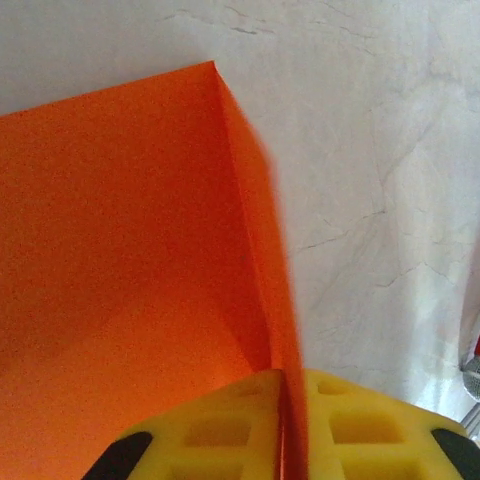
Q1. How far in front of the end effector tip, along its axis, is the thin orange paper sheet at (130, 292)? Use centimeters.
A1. 2.3

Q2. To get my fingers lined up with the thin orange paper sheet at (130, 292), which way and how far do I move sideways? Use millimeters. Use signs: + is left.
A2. 44

